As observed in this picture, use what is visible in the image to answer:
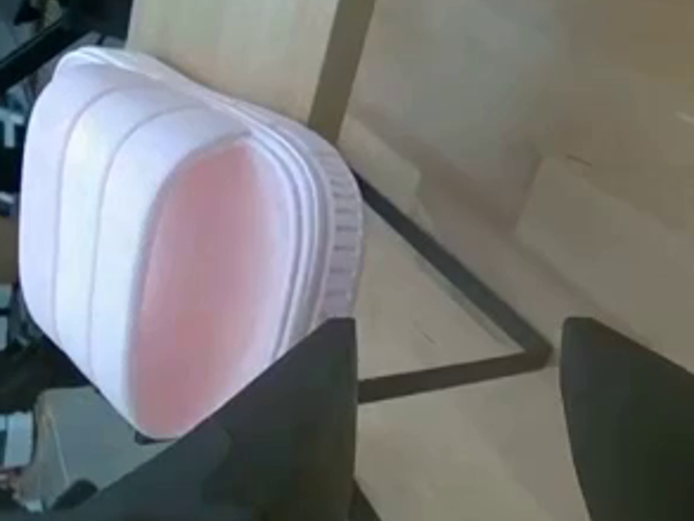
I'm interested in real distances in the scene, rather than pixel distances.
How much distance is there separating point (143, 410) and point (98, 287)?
36 millimetres

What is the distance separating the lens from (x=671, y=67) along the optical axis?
0.923ft

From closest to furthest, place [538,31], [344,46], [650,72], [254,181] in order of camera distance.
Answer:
1. [254,181]
2. [344,46]
3. [650,72]
4. [538,31]

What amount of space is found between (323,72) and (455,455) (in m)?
0.241

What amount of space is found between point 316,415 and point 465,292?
32.0cm

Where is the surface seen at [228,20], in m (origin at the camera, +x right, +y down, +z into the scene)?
(-0.045, -0.091, 0.288)

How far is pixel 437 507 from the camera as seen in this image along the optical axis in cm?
41.5

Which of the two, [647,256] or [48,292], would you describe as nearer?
[48,292]

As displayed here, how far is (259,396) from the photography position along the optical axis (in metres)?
0.080

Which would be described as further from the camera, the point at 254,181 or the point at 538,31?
the point at 538,31

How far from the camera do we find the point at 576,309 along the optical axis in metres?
0.326

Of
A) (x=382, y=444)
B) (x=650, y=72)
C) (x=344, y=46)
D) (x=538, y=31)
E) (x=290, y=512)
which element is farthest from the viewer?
(x=382, y=444)

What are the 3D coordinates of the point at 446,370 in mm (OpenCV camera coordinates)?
(40, 43, 304)

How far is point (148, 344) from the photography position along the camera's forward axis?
0.209 m

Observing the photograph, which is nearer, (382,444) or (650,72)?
(650,72)

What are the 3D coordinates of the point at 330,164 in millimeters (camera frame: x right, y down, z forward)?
(-4, -24, 190)

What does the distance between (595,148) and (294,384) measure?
263 millimetres

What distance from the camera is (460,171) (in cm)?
39.2

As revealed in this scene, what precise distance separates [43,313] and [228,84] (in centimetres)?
10.5

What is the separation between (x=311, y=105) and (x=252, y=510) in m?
0.186

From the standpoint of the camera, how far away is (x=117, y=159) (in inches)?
8.05

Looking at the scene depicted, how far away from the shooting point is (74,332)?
0.783ft

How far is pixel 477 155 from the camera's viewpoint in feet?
1.250
